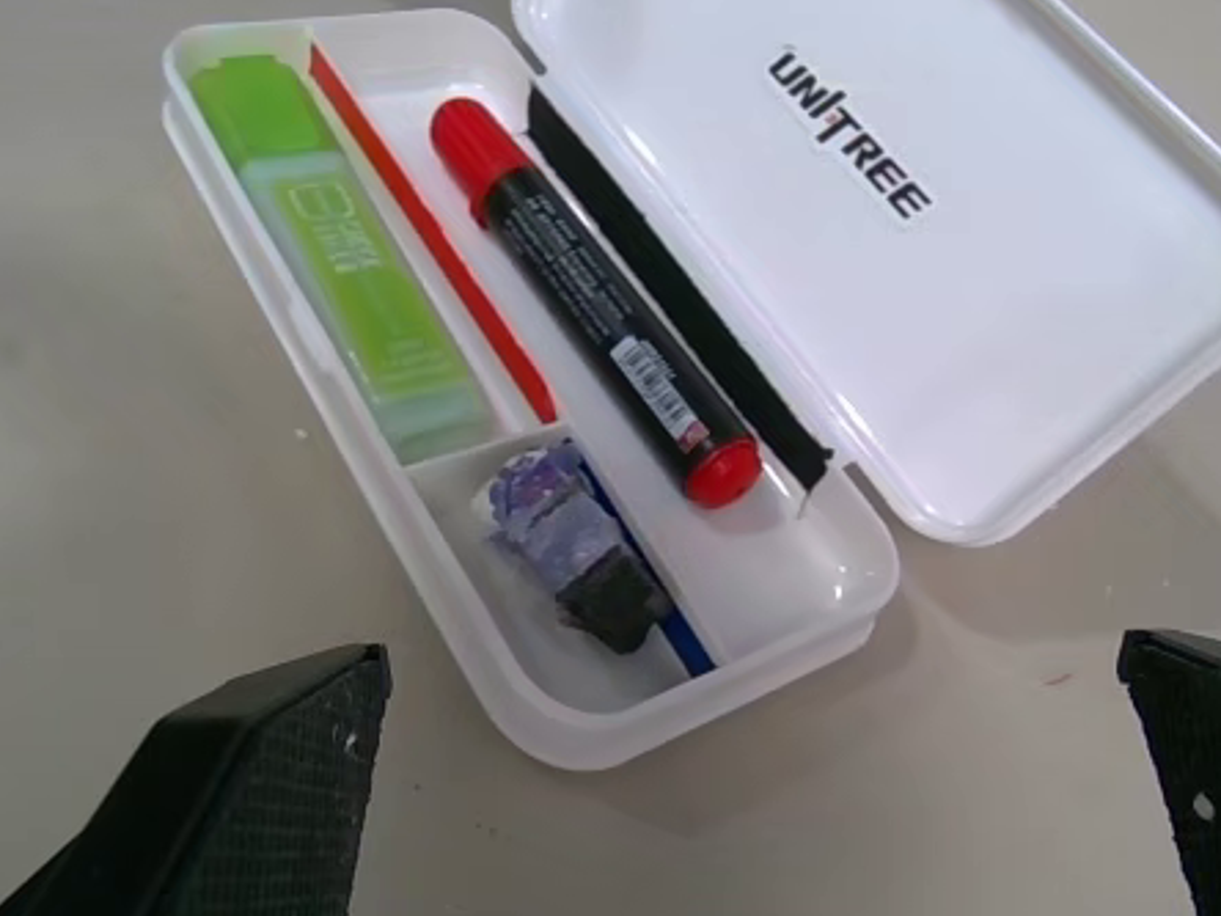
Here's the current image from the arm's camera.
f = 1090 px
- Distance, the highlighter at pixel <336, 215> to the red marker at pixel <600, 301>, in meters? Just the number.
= 0.057
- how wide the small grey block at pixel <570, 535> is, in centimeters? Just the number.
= 1.9
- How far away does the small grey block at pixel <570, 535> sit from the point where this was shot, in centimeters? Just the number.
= 19.7
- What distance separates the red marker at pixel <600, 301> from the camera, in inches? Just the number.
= 9.3
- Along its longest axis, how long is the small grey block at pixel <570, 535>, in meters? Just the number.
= 0.042
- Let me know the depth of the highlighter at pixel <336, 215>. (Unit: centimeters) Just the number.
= 22.2
